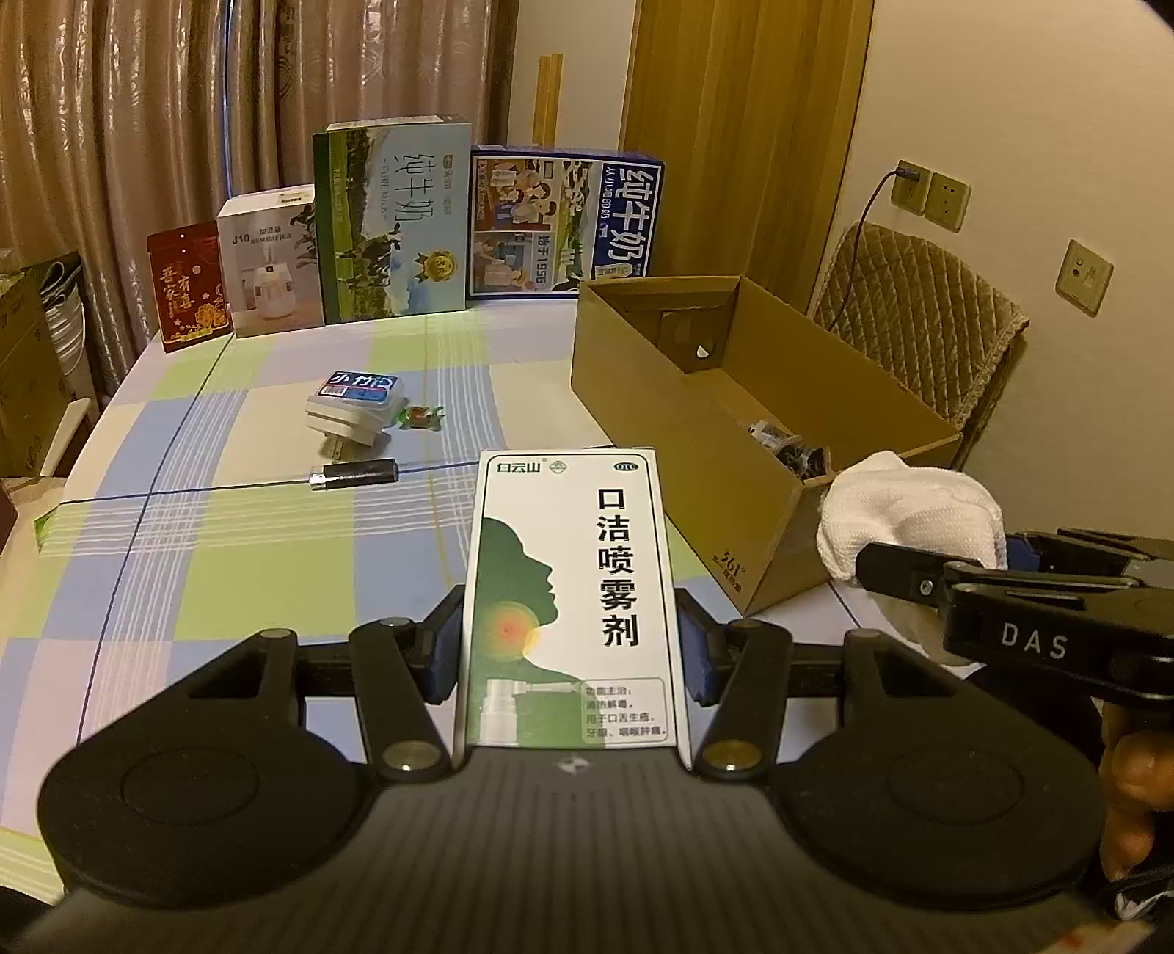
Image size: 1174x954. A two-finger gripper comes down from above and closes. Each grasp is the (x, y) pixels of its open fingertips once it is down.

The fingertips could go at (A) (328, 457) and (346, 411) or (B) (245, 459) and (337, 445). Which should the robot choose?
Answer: A

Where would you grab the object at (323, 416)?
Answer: [[298, 437], [389, 421]]

